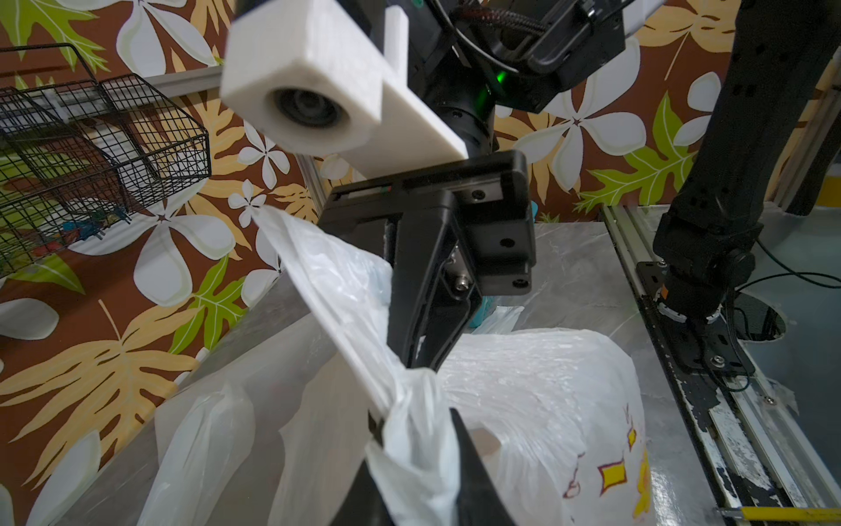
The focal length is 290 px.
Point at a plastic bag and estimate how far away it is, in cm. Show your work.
Location: (211, 442)
Opposite edges: (169, 444), (228, 481)
Apparent size = √((228 − 169)² + (481 − 444)²) = 70 px
Real size ≈ 5.2 cm
Depth = focal length × real size ÷ apparent size = 290 × 5.2 ÷ 70 = 21.5 cm
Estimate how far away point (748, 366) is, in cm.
34.5
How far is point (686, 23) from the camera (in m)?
0.468
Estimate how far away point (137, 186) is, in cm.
43.4
